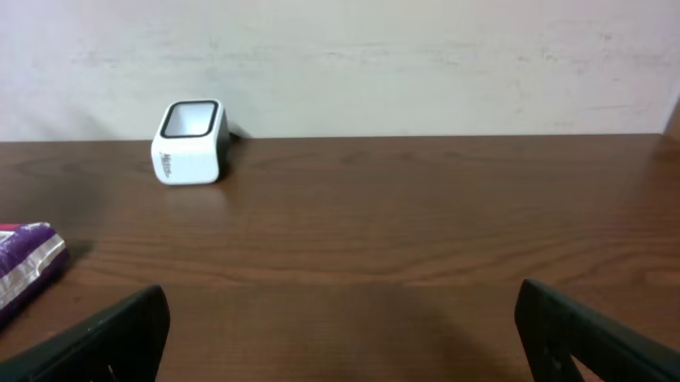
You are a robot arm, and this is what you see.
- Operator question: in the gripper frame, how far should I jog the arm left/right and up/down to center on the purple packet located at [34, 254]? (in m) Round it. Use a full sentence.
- The alignment correction needed for the purple packet located at [34, 254] in the gripper's own frame is 0.27 m left and 0.11 m down.
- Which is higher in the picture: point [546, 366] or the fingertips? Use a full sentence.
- The fingertips are higher in the picture.
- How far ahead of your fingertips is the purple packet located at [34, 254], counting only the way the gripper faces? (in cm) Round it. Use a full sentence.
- The purple packet located at [34, 254] lies ahead of the gripper tips, along the gripper axis, by 18 cm.
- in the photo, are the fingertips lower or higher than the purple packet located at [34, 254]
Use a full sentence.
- The fingertips are lower in the photo.
